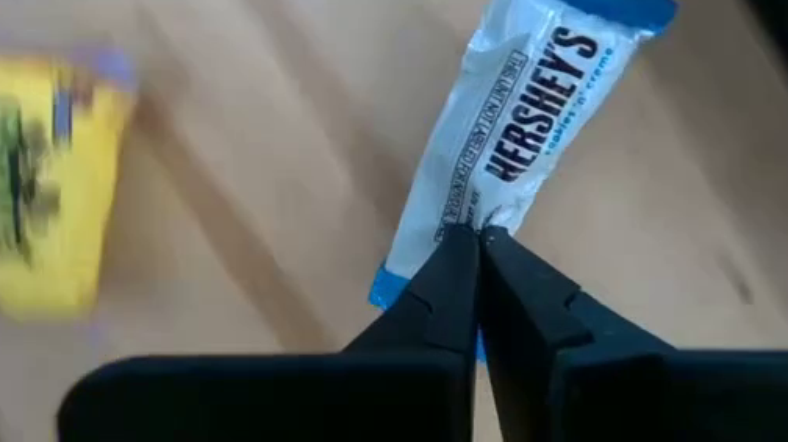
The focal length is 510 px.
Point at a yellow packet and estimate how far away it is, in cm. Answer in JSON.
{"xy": [25, 119], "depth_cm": 11.2}
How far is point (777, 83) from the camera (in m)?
0.109
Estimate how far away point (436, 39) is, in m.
0.117
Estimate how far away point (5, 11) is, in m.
0.129
